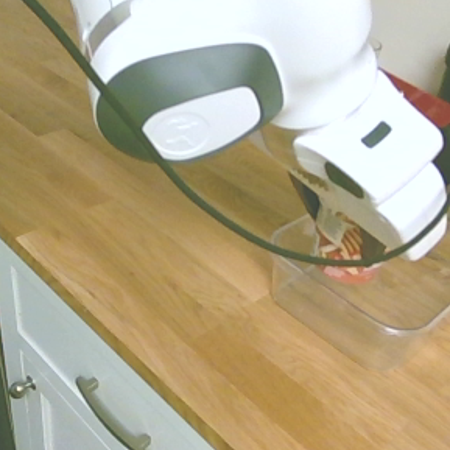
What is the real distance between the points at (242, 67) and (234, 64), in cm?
0.5
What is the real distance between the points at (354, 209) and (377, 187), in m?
0.084
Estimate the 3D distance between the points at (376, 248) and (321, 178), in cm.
9.7
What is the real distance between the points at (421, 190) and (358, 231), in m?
0.112
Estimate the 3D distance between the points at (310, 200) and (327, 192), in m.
0.075
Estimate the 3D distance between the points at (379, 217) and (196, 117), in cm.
16.9
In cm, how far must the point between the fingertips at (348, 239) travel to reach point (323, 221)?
3.0
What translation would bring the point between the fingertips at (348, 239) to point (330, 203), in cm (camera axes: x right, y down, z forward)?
-1.7, -3.4, -0.1
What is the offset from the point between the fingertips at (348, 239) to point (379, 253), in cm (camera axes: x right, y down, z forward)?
1.9, 1.2, -3.7
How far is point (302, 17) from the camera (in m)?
0.324
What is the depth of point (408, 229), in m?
0.414
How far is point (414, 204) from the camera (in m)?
0.405
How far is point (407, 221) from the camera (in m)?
0.409
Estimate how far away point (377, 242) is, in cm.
52.2
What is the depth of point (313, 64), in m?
0.349
